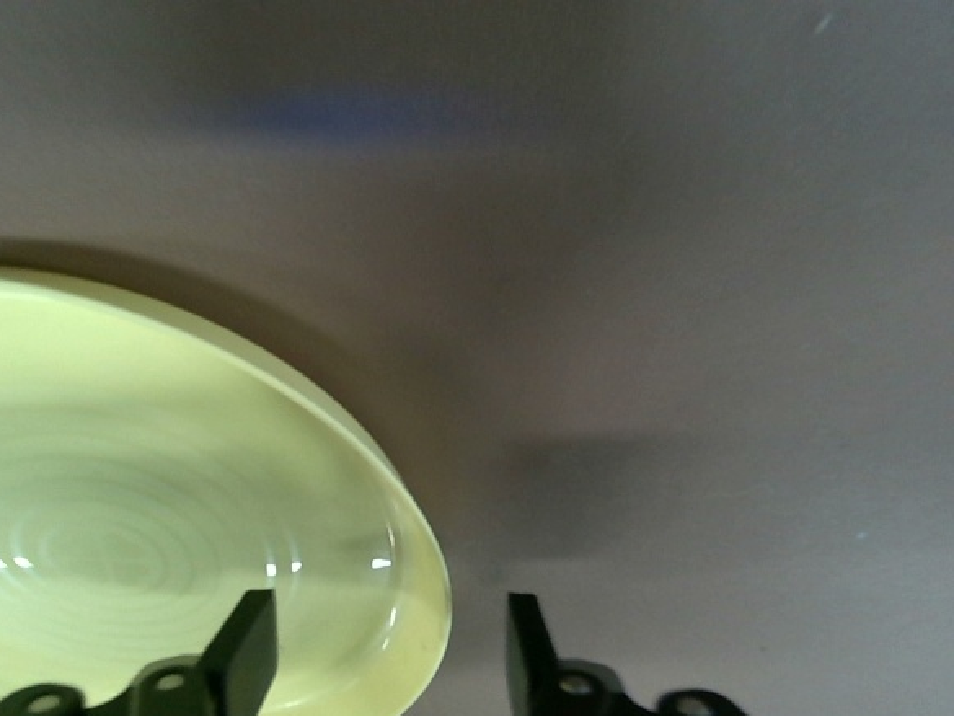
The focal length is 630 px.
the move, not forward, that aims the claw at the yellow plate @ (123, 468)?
0.063 metres to the left / 0.044 metres up

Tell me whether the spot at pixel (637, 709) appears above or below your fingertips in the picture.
below

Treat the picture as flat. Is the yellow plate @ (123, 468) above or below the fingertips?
above

